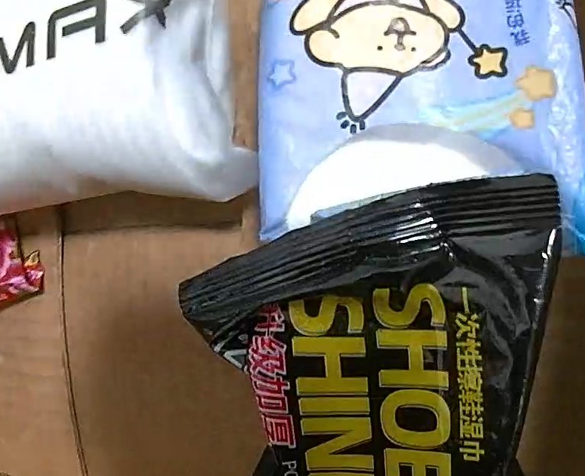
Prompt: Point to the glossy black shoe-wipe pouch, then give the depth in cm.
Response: (391,393), 8.1 cm

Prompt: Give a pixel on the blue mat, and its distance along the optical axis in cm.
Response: I can't answer that: there isn't a blue mat in the photo.

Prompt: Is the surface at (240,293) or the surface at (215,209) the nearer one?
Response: That's the surface at (240,293).

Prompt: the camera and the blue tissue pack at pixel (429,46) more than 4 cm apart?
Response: yes

